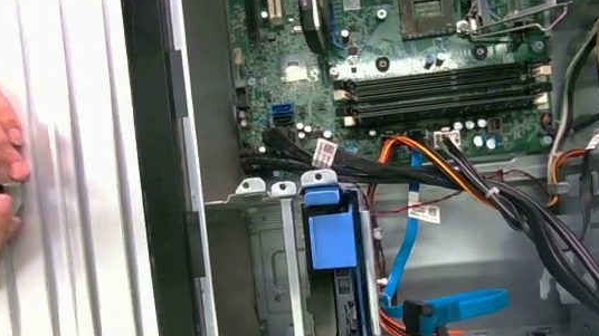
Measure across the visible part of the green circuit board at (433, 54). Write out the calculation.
Actual size ≈ 24.7 cm
Edge pixels: (233, 54), (547, 54)
Size in the image = 547 - 233 = 314 px
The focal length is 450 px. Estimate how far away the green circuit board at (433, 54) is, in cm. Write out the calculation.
Distance = focal length · actual size / size in the image = 450 · 24.7 / 314 = 35.4 cm
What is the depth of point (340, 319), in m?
0.224
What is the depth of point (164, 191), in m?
0.207
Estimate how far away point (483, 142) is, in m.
0.346
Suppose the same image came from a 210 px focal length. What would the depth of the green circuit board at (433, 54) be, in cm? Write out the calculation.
Distance = focal length · actual size / size in the image = 210 · 24.7 / 314 = 16.5 cm
